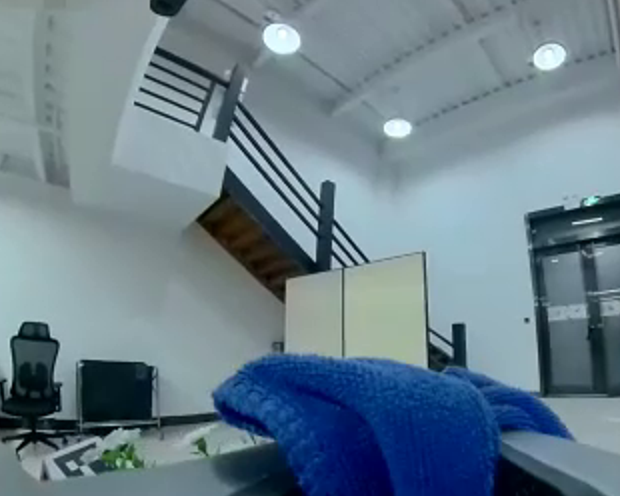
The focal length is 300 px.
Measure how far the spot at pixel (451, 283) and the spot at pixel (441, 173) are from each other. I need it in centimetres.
245.2 cm

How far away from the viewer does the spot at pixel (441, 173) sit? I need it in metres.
6.025 m

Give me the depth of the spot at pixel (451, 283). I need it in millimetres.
5287 mm

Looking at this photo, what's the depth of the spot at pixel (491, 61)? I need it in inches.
178.2 in

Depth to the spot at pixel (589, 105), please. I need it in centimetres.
362.9 cm

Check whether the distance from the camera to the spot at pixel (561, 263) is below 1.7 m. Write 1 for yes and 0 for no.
0

